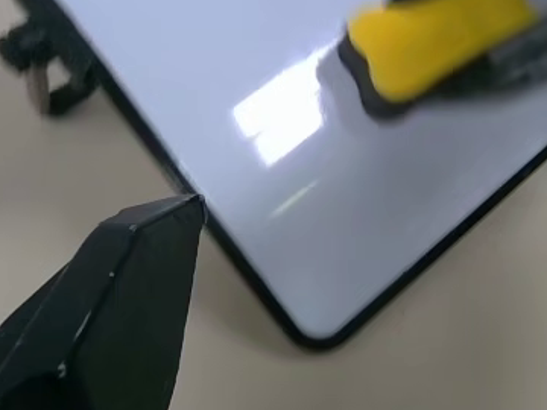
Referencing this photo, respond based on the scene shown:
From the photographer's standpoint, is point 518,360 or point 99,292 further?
point 518,360

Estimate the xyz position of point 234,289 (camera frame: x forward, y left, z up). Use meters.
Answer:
(0.198, 0.012, -0.027)

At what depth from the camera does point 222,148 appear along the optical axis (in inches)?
7.27

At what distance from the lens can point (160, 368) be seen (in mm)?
86

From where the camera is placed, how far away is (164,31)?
7.31 inches

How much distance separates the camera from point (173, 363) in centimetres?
9.3

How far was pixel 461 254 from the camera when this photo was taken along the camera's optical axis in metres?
0.196

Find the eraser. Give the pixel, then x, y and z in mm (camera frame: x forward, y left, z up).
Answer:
(441, 41), at (175, -51, 50)

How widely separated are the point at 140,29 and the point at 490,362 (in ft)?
0.474

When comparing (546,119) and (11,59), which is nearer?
(11,59)

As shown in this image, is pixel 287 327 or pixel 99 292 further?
pixel 287 327

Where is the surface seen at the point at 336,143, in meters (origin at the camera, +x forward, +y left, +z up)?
(0.191, -0.020, 0.020)

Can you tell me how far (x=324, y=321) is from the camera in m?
0.184

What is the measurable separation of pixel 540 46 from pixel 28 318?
6.21 inches

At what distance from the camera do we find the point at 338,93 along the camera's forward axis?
19.3 centimetres

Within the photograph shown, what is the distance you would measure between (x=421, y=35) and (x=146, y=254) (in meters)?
0.127

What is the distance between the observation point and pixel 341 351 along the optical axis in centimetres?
18.3

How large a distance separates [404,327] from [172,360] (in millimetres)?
109
